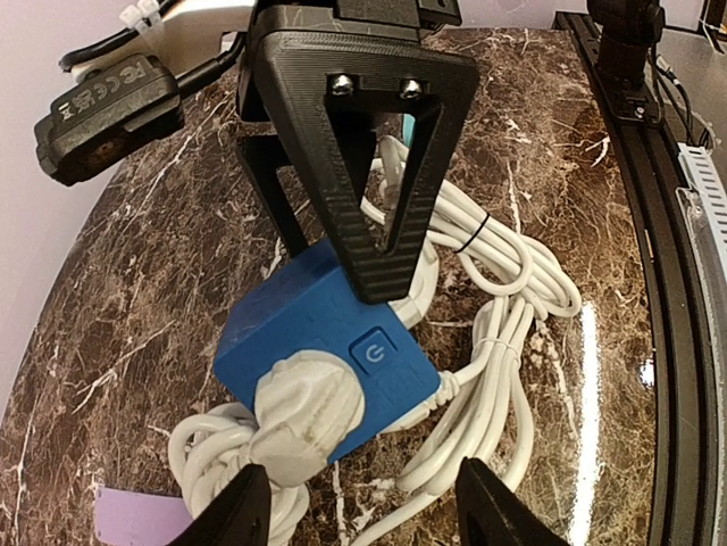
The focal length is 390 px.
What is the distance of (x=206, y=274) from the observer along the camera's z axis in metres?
0.37

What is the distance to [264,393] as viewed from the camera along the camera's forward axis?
0.11 meters

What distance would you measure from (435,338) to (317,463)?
199 mm

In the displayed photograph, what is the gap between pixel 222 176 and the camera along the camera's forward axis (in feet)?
1.48

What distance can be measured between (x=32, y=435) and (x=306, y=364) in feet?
1.52

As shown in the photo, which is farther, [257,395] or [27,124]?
[27,124]

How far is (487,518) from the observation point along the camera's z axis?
0.223 feet

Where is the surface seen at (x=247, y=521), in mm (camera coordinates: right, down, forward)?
(-24, 54, 72)

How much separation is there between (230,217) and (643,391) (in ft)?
1.37

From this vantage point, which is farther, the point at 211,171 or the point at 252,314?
the point at 211,171

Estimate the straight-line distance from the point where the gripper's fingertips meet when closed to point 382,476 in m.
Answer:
0.17

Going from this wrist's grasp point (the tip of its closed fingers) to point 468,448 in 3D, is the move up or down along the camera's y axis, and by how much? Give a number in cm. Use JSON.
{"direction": "down", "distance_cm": 2.0}

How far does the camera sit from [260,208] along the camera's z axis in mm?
401

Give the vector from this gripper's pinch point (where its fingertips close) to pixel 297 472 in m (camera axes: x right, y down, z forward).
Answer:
(-0.018, 0.001, 0.006)

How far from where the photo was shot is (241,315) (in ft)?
0.45

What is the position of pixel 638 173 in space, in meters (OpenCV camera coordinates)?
(0.282, -0.100, 0.306)

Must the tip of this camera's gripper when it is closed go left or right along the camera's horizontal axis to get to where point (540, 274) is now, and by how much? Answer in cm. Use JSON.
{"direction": "right", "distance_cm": 10.7}

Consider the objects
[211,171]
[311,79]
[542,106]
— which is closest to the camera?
[311,79]

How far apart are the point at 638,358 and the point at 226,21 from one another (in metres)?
0.32

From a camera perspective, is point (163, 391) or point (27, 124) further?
point (27, 124)

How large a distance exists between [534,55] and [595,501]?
517 millimetres

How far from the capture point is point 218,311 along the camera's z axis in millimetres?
348

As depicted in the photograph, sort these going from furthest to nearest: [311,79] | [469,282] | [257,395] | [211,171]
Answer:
[211,171] > [469,282] > [257,395] > [311,79]

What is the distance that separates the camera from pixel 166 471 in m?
0.28

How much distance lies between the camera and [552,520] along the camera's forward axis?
0.645 ft

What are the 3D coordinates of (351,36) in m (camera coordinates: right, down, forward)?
(-0.001, -0.063, 0.090)
